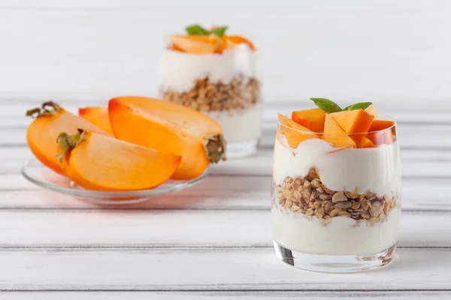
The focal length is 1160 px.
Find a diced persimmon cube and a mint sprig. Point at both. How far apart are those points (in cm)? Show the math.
Diced persimmon cube: at (354, 122), depth ≈ 70.8 cm
Mint sprig: at (335, 106), depth ≈ 73.7 cm
Gap across the image ≈ 1.4 cm
Depth gap = 73.7 - 70.8 = 2.9 cm
Total distance = √(gap across the image² + depth gap²) = √(1.4² + 2.9²) = 3.2 cm
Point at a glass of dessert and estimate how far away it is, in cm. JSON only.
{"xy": [336, 188], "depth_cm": 71.3}
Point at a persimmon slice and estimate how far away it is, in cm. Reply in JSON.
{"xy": [113, 163], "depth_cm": 83.9}
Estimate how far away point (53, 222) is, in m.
0.833
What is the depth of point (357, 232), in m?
0.721
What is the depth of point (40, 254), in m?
0.774
